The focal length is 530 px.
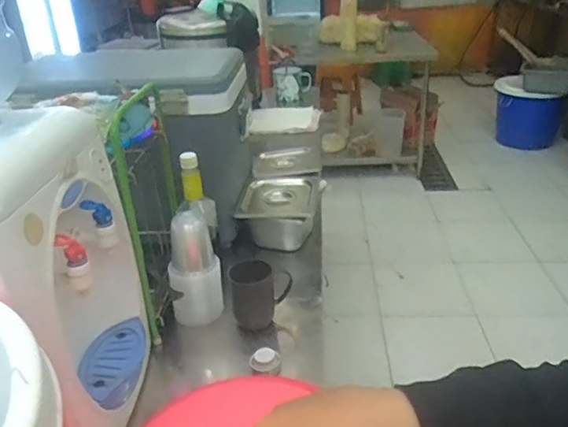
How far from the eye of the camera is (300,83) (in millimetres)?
2092

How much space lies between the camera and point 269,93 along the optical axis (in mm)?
2274

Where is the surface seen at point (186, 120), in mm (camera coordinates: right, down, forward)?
(-186, -175, 1000)

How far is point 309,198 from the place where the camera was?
1.160 meters

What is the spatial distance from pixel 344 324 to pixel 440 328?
1.241 ft

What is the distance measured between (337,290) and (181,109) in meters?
1.400

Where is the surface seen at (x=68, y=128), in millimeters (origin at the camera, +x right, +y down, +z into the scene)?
(-256, -101, 627)

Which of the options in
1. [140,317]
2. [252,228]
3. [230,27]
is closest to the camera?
[140,317]

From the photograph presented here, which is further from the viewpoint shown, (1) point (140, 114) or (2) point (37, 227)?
(1) point (140, 114)

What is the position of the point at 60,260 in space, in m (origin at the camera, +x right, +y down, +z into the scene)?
(-0.256, 0.054, 0.605)

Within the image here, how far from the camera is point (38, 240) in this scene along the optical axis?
541 millimetres

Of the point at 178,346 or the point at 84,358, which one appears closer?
the point at 84,358

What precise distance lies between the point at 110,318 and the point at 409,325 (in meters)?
1.553

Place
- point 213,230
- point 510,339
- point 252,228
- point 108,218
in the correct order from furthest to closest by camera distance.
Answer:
point 510,339
point 252,228
point 213,230
point 108,218

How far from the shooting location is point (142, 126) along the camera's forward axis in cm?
85.3

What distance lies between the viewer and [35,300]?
530 millimetres

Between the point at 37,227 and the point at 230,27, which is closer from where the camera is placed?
the point at 37,227

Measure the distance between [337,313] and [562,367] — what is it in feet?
5.699

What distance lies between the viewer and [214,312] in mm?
936

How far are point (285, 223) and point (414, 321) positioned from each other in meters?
1.212

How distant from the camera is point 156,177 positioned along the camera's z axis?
89.8 cm

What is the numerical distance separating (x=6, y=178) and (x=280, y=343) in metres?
0.570

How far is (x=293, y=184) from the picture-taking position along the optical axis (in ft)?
3.826
